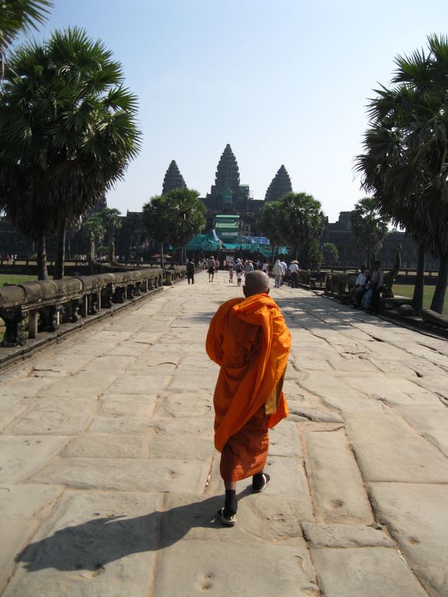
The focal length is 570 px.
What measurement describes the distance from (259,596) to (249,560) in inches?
9.7

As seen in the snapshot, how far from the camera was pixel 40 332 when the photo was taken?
25.0ft

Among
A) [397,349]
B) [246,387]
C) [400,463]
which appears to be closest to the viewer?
[246,387]

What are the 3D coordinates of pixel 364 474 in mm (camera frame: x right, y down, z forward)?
(813, 1023, 3303)

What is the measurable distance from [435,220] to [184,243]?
122ft

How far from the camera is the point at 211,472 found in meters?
3.30

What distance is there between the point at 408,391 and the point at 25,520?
12.5 feet

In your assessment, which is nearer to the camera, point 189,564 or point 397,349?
point 189,564

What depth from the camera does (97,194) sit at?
1194 cm

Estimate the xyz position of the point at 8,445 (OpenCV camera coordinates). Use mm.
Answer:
(-1367, 938, 3621)

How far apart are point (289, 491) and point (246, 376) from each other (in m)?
0.72

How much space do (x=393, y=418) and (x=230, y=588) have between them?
266cm

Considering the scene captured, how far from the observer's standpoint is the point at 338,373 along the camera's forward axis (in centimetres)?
615

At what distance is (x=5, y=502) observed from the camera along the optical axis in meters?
2.81

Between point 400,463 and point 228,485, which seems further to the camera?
point 400,463

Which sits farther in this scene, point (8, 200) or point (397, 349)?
point (8, 200)

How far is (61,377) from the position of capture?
5.63 meters

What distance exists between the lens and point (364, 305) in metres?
13.9

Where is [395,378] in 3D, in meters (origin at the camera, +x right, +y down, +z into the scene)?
(1.78, 0.83, 5.91)

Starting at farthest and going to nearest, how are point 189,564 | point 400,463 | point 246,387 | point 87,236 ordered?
point 87,236, point 400,463, point 246,387, point 189,564

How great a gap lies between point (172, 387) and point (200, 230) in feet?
144

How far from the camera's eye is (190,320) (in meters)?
11.1

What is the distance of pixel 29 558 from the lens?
91.1 inches
